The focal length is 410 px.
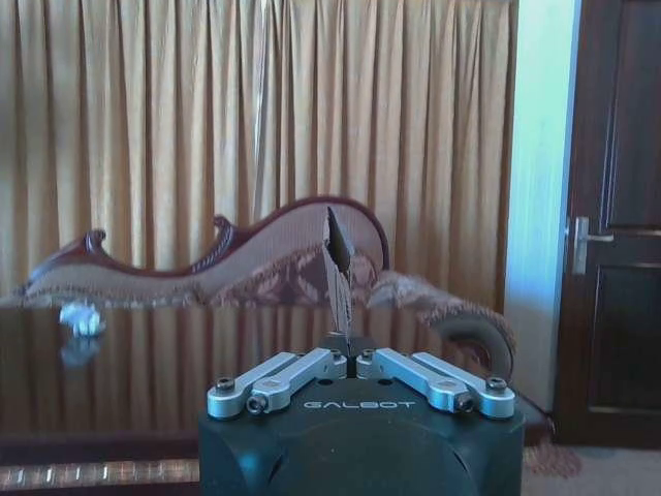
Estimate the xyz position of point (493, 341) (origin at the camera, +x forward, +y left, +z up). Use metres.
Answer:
(1.159, -0.478, -0.262)

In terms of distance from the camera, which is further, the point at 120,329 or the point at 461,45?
the point at 461,45

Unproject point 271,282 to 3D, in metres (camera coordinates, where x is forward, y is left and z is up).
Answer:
(1.681, 0.232, -0.134)

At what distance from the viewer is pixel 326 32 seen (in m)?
2.452

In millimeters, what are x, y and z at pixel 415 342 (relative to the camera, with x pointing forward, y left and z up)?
(581, -127, -132)

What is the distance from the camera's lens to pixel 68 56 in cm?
224.5

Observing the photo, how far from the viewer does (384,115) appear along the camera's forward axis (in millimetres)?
2531

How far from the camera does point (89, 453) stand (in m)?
0.332

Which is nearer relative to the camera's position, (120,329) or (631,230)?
(120,329)

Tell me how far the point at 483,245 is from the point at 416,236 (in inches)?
18.03

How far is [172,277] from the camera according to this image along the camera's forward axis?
6.061 ft

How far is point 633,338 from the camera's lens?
5.634 ft

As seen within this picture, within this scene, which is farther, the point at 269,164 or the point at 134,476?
the point at 269,164

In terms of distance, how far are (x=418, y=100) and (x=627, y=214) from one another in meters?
1.352

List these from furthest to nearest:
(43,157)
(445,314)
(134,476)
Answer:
1. (43,157)
2. (445,314)
3. (134,476)

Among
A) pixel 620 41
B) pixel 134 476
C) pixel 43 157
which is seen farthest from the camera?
pixel 43 157

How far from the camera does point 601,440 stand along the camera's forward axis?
5.761ft

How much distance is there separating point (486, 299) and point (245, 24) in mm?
2274

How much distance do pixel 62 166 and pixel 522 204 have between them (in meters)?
2.558

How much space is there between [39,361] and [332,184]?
214.8 cm

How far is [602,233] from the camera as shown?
1.693 metres

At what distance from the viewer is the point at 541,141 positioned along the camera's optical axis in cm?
194.2

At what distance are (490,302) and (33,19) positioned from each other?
3.175 meters
